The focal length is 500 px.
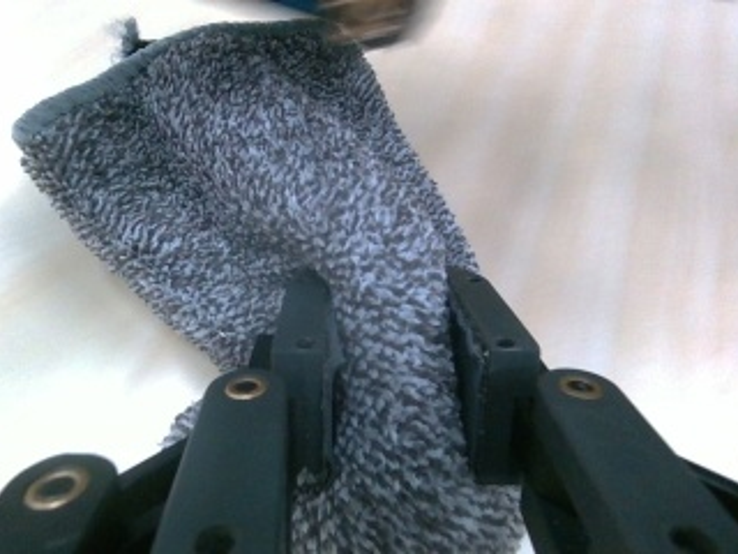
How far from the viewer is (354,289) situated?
9.0 cm

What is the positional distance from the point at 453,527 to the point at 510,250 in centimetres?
11.3

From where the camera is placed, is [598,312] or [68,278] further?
[598,312]

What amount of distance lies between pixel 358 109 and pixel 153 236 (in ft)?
0.195

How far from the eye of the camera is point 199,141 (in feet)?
0.333

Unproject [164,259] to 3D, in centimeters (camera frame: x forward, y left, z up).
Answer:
(9.7, 4.1, 0.3)

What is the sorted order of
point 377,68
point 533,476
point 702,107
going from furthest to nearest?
point 702,107
point 377,68
point 533,476

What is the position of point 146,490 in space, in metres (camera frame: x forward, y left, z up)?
(0.062, 0.028, -0.027)

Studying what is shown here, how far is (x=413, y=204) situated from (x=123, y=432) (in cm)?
8.8

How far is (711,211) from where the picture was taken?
206mm

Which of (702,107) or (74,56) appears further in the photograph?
(702,107)

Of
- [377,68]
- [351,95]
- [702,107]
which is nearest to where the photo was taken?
[351,95]

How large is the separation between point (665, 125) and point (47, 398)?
0.846ft

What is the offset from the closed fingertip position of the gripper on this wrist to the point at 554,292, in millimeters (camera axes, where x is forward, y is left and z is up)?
(54, -58, 3)

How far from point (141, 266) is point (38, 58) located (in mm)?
131

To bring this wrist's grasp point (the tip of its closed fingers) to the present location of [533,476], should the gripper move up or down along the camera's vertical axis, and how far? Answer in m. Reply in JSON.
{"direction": "down", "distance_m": 0.020}

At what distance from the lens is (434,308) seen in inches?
3.56

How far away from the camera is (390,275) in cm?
9.1

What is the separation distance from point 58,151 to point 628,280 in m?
0.174

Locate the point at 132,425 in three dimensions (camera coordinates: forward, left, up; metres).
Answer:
(0.119, 0.058, -0.036)

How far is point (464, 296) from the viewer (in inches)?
3.51

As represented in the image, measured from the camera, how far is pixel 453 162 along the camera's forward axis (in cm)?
18.9

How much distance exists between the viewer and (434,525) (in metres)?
0.076

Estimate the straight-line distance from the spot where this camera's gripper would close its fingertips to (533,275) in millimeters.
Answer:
76

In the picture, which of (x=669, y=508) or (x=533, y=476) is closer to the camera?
(x=669, y=508)

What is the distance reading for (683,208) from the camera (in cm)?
20.3

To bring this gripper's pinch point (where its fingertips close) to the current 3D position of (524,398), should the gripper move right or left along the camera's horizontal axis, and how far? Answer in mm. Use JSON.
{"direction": "right", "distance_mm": 20}
